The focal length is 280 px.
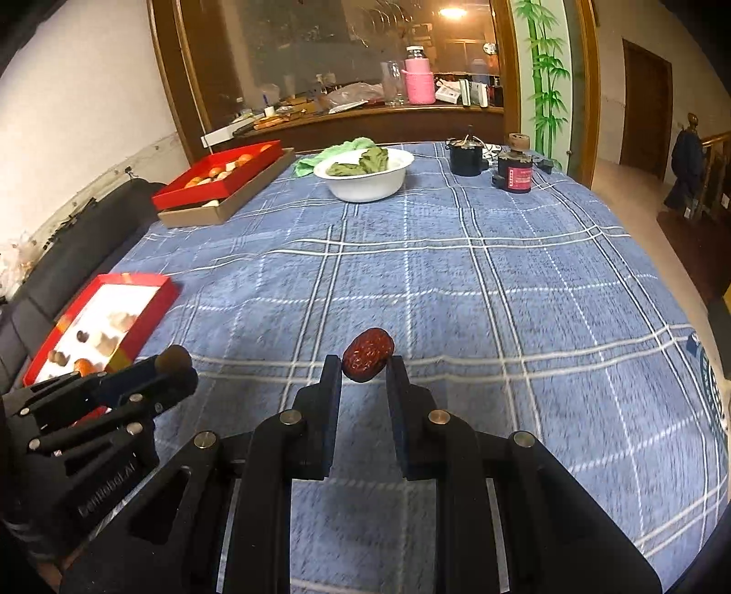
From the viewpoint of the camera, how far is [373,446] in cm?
15.3

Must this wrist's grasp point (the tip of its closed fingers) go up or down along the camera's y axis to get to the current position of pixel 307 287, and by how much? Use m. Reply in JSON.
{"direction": "up", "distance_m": 0.047}

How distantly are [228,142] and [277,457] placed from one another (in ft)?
4.016

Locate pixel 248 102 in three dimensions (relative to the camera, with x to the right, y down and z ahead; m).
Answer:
(-0.557, -0.962, 1.051)

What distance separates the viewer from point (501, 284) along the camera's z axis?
233mm

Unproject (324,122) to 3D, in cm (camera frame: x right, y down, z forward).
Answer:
(-11.7, -55.3, 75.8)

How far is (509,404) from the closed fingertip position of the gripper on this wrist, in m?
0.104

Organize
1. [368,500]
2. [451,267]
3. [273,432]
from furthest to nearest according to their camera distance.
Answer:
[451,267], [368,500], [273,432]

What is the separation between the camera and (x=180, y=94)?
93.8 centimetres

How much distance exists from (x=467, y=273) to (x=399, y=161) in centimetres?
24.0

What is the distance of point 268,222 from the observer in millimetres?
401

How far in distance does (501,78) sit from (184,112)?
1.452 meters

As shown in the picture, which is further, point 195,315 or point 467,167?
point 467,167

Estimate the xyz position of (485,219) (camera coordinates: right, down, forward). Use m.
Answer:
(0.156, -0.098, 0.318)

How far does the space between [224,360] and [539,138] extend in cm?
102.3

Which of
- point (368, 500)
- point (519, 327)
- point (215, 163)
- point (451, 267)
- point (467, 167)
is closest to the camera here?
point (368, 500)

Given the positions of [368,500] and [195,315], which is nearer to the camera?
[368,500]

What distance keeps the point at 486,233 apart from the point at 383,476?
270mm

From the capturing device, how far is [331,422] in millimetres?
81

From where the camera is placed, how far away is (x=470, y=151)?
397mm

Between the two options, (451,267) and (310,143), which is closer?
(451,267)

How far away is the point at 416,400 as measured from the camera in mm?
87

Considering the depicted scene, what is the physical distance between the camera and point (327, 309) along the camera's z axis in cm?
24.8

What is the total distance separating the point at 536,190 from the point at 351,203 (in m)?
0.293

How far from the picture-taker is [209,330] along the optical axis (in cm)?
25.1

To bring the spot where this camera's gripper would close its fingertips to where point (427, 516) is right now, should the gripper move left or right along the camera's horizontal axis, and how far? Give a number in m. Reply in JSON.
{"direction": "right", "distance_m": 0.035}

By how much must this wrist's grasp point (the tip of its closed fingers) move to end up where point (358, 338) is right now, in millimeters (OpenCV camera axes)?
(-3, -17, 3)
